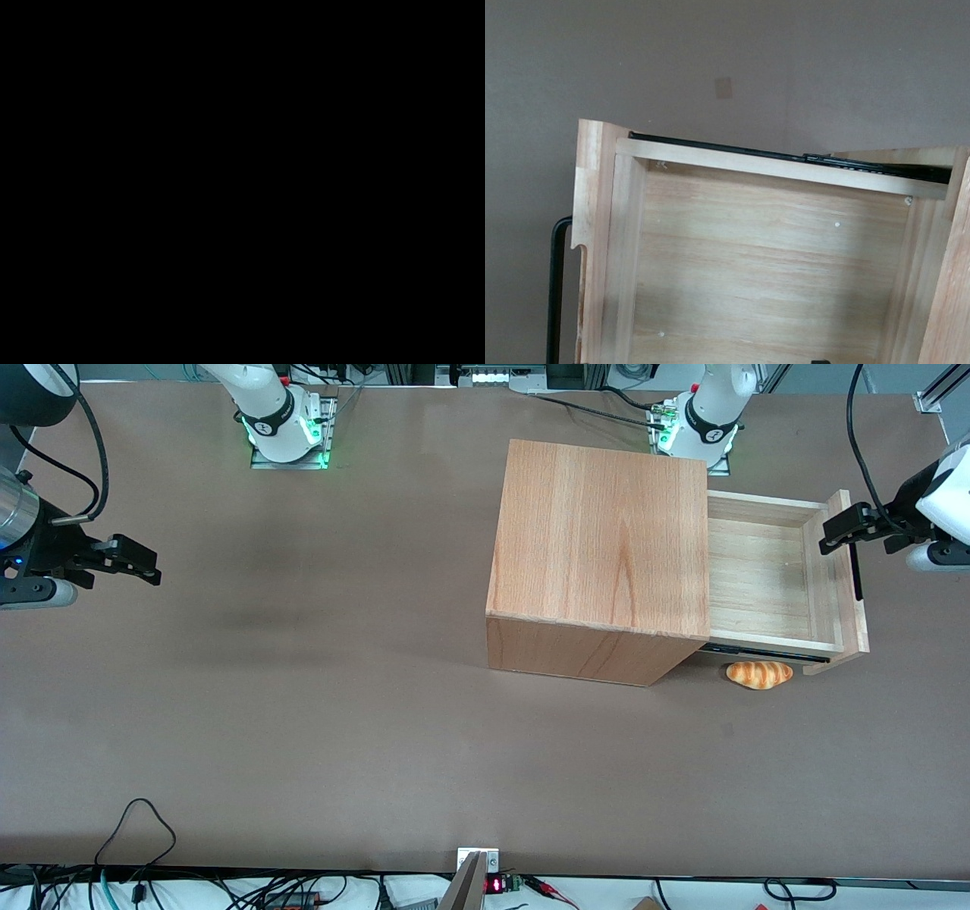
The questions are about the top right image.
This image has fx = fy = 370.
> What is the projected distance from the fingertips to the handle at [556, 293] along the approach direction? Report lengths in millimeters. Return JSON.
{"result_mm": 162}
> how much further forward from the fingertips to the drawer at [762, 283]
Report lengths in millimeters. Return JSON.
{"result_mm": 215}
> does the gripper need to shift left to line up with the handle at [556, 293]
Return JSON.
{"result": true}
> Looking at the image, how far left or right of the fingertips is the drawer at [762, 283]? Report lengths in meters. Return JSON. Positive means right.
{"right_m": 0.05}
